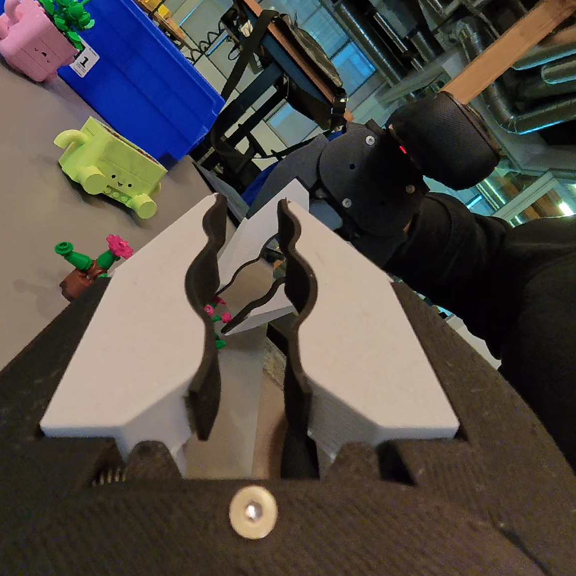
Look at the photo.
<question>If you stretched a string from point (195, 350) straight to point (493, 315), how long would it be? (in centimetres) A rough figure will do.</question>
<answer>39 cm.</answer>
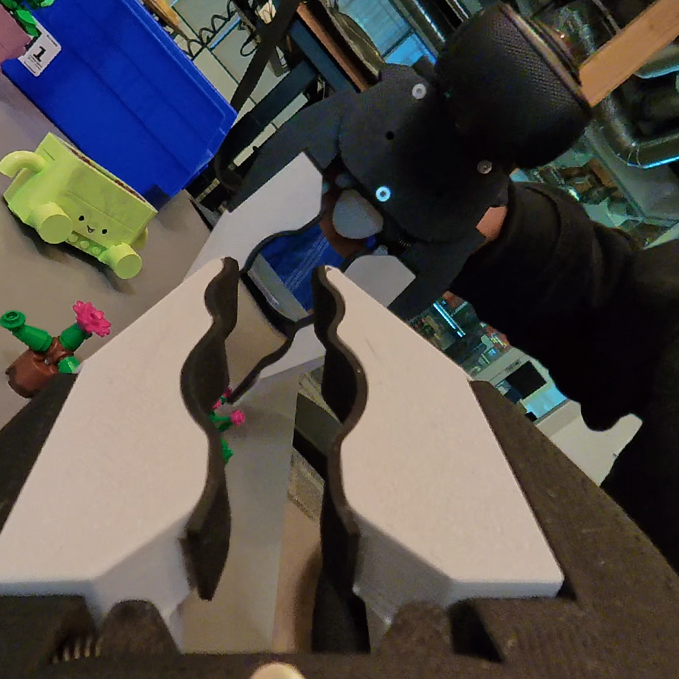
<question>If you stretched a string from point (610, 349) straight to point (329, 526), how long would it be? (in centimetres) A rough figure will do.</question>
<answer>21 cm.</answer>
